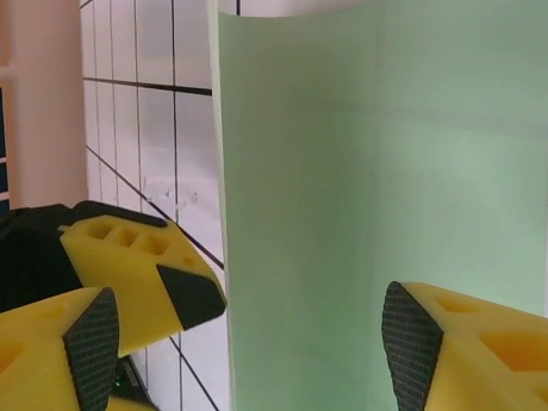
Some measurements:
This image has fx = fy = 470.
**Question:** how much do i slide the jaws over and up or down so they're lined up on the green paper near (385, 124)
Answer in a sentence.
**Answer:** Aligning the claw with the green paper near (385, 124) in the gripper's frame takes 4.4 centimetres to the right and 0.9 centimetres up.

**Question:** Along the direction of approach, how far does the green paper near (385, 124) lie ahead of the tips? Answer in a sentence.
**Answer:** Projected onto the approach axis, the distance from the fingertips to the green paper near (385, 124) comes to 6.8 centimetres.

